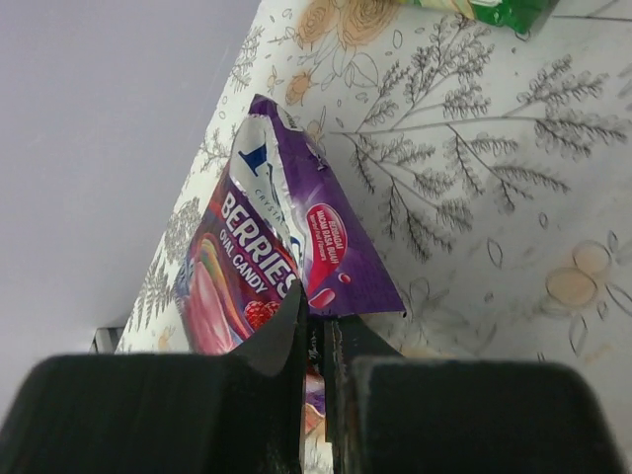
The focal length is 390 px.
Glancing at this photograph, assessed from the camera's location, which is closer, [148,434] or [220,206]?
[148,434]

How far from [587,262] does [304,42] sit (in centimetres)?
18.5

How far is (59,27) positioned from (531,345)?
0.32 metres

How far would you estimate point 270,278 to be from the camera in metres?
0.15

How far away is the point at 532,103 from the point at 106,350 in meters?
0.42

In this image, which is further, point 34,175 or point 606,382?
point 34,175

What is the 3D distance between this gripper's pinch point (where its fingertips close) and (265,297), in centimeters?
2.1

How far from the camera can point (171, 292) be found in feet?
0.97

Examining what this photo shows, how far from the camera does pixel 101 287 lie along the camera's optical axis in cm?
38.0

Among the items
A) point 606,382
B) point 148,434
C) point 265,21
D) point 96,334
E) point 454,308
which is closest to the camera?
point 148,434

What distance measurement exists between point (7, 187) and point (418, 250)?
12.33 inches

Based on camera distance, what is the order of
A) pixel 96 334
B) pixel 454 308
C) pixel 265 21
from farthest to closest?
1. pixel 96 334
2. pixel 265 21
3. pixel 454 308

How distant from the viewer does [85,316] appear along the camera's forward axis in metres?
0.39

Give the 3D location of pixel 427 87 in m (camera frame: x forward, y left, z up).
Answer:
(0.157, -0.044, 0.063)

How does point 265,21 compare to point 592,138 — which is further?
point 265,21

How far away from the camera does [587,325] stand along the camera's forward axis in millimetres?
107

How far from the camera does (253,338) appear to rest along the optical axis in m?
0.09

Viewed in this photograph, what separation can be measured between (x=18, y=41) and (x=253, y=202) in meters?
0.22

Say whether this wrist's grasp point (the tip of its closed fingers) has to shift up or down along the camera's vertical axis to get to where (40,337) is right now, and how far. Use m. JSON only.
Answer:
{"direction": "down", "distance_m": 0.076}

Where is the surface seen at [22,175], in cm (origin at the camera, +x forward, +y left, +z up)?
(29.1, 22.6, 5.0)

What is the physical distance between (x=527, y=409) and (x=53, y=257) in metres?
0.40

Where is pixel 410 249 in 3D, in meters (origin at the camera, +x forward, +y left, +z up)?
(0.151, -0.035, -0.003)

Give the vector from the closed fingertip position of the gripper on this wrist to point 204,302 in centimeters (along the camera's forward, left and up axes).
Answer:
(2.3, 5.0, -0.9)

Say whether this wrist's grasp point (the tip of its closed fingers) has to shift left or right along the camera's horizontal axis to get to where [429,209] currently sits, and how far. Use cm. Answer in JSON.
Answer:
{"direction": "right", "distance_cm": 4.3}

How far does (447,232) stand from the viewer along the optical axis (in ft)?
0.46

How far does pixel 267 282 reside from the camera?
0.15m

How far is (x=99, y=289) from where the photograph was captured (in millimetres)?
380
